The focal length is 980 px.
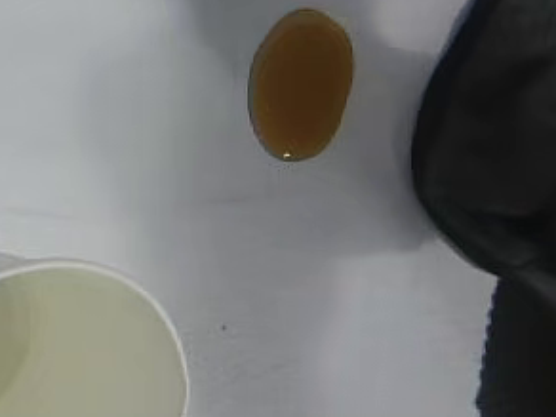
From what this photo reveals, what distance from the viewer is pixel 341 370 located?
35.0 cm

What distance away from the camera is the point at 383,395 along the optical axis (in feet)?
1.188

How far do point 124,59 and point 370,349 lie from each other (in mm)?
138

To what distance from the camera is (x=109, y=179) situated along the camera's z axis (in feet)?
0.960

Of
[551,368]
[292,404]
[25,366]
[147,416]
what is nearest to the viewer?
[551,368]

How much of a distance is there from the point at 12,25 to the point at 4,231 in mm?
59

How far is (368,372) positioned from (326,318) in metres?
0.028

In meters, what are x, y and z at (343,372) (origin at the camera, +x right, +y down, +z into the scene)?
(0.022, 0.056, 0.351)

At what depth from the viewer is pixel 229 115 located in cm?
31.3

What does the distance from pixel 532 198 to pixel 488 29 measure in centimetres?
6.3

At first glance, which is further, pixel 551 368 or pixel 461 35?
pixel 461 35

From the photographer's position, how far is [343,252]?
1.133 feet

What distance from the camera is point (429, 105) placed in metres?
0.356

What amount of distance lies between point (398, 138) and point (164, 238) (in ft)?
0.320

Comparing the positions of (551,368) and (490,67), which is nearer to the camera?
(551,368)

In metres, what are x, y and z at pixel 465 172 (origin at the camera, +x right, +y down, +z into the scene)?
(0.066, -0.013, 0.357)

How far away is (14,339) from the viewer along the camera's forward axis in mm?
282

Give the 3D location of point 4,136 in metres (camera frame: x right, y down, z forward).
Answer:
(-0.077, -0.020, 0.273)

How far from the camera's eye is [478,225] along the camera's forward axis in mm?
355

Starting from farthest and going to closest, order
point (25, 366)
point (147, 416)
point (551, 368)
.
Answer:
point (25, 366)
point (147, 416)
point (551, 368)

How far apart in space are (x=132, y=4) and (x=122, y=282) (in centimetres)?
10.6

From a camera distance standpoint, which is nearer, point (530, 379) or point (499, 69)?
point (530, 379)

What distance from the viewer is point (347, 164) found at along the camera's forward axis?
342 millimetres
